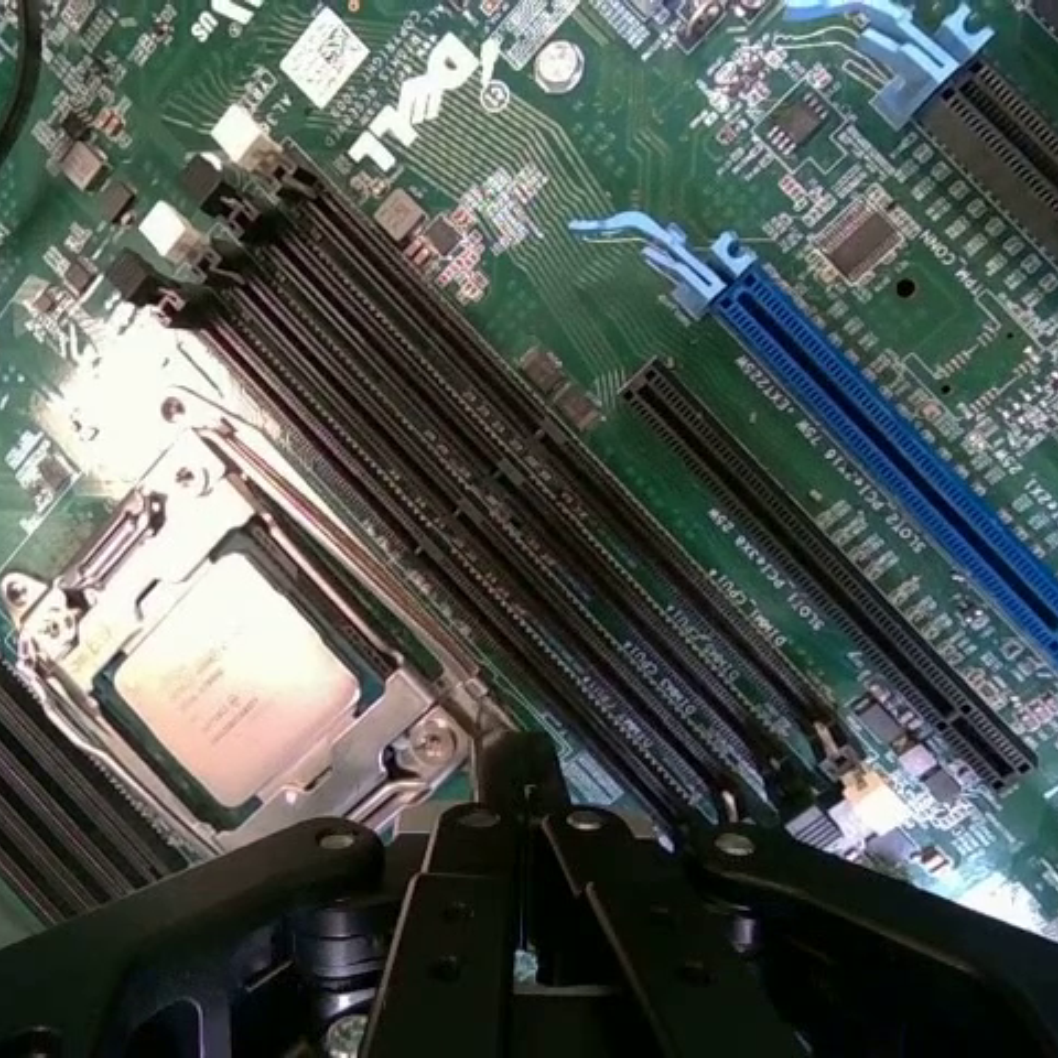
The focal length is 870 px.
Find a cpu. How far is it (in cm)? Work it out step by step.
Position in the image: (223, 664)
Edge pixels: (172, 620), (306, 754)
Size in pixels = sqrt((306 - 172)^2 + (754 - 620)^2) = 190 px
Real size ≈ 3.7 cm
Distance from the camera = focal length * real size / size in pixels = 870 * 3.7 / 190 = 16.9 cm
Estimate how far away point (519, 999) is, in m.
0.079
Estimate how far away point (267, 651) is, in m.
0.167
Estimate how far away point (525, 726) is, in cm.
16.6
